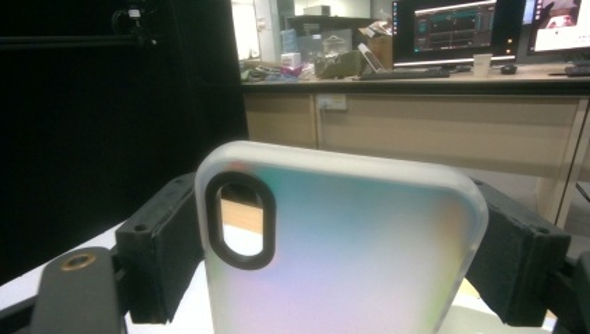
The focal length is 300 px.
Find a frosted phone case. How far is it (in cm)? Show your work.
Pixel: (341, 244)
Endpoints: (201, 237), (482, 237)
Size in the image = 482 - 201 = 281 px
Physical size ≈ 7.1 cm
Depth = focal length × physical size / size in the image = 300 × 7.1 / 281 = 7.6 cm
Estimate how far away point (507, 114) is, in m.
1.282
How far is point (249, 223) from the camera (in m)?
0.572
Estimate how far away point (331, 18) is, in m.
1.941
